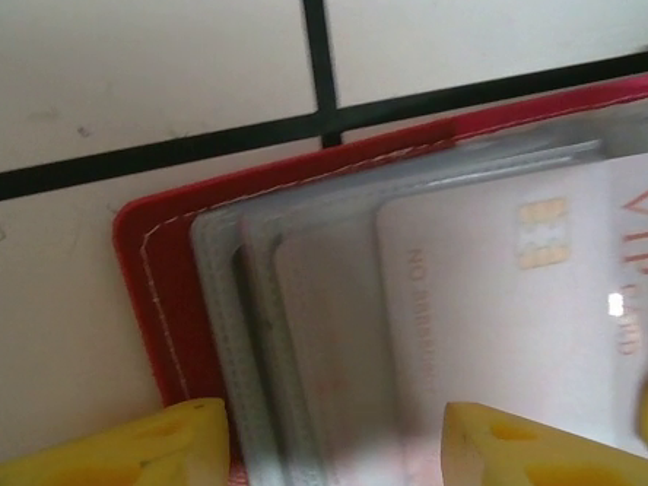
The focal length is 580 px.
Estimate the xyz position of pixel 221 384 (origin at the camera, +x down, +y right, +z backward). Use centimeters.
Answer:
(2.3, -1.7, -9.6)

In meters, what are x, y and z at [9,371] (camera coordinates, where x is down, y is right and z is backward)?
(0.019, -0.047, -0.087)

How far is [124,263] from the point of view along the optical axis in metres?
0.086

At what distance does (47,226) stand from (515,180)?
7.1 cm

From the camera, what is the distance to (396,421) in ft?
0.329

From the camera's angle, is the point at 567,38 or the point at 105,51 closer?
the point at 105,51

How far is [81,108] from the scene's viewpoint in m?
0.080

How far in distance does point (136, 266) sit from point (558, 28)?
84mm

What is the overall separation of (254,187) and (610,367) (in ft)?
0.233

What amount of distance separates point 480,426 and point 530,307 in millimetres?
26

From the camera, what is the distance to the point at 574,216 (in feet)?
0.308

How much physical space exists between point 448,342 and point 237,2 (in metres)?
0.063

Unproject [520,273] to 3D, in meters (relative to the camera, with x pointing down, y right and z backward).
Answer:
(0.005, 0.033, -0.096)

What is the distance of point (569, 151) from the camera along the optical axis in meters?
0.095

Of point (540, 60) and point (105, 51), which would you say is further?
point (540, 60)

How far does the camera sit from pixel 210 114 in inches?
3.38

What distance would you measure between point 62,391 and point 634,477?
0.080 m

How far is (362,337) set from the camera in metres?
0.094

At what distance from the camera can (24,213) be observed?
0.266 ft

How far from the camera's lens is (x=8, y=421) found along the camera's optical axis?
0.089 metres
